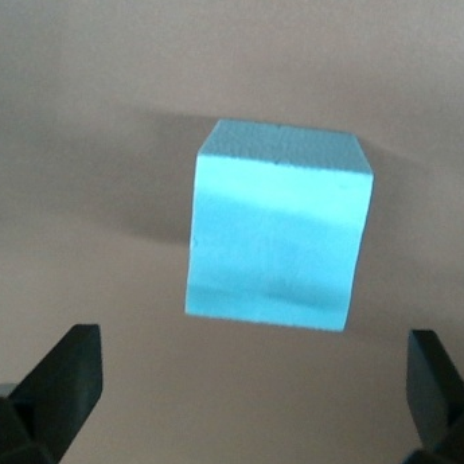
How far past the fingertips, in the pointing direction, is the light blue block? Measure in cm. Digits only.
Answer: 1.6
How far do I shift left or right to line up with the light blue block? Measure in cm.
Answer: 0.8 right
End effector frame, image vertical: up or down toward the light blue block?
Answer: up
